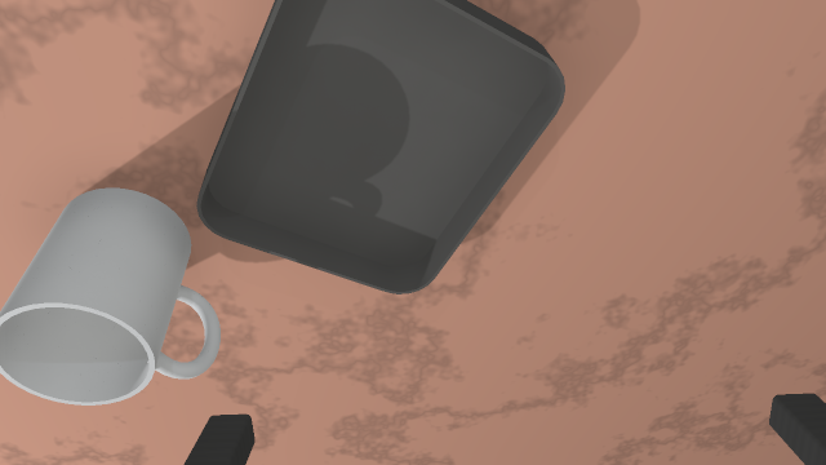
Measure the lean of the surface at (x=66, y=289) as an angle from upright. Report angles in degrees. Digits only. 0
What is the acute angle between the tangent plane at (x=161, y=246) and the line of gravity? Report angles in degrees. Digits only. 0
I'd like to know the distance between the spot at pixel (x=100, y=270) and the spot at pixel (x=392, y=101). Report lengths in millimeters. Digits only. 184
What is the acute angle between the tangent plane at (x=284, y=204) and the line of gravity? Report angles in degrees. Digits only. 90
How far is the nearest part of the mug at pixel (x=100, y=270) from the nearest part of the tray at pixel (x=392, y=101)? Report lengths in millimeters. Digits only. 27
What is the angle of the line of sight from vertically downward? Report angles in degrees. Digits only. 38
